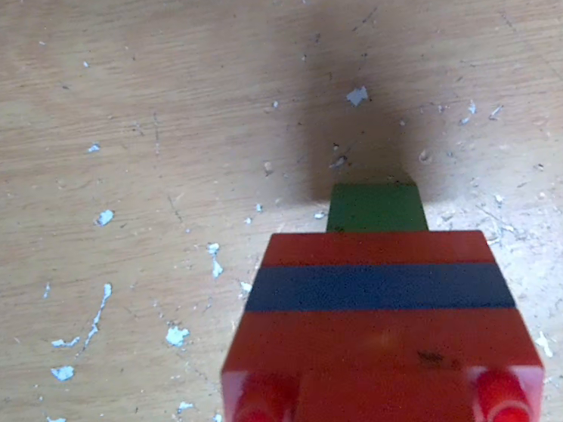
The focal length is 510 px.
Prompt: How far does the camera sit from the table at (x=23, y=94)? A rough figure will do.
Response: ~19 cm

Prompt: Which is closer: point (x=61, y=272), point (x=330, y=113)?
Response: point (x=330, y=113)

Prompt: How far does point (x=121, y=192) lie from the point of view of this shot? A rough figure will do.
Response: ~20 cm

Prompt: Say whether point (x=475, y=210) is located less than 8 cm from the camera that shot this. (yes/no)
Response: no

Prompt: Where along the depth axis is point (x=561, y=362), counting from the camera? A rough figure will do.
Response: ~20 cm

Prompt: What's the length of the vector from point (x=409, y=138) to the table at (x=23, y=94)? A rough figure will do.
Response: ~13 cm

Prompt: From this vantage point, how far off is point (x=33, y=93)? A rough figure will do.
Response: ~19 cm

